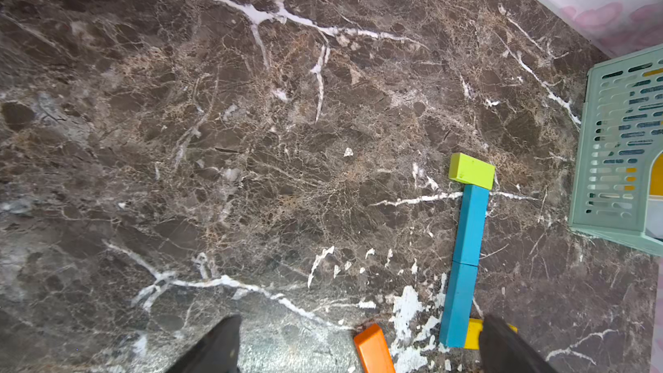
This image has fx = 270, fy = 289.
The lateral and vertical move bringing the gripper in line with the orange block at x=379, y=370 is 18mm right and 206mm down.
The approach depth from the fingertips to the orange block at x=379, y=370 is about 107mm.
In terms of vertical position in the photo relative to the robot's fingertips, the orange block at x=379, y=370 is further down.
